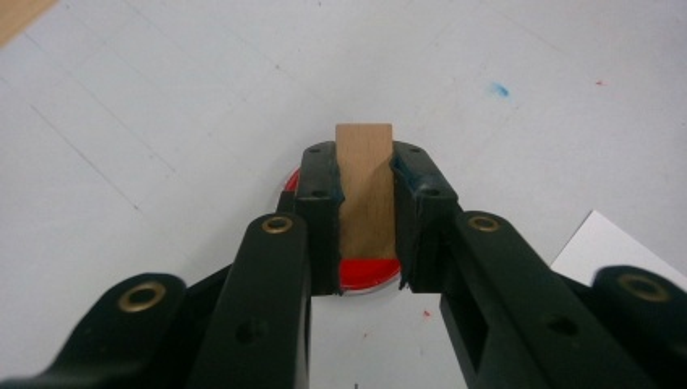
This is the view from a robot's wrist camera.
Order the red dish located at (x=368, y=274) and the surface at (x=0, y=177) by distance to the camera: which is closest? Answer: the red dish located at (x=368, y=274)
please estimate depth for the small wooden block located at (x=365, y=183)
I need it in inches. Answer: 4.0 in
How far back from the lens is the surface at (x=258, y=248), in inches? Answer: 2.7 in
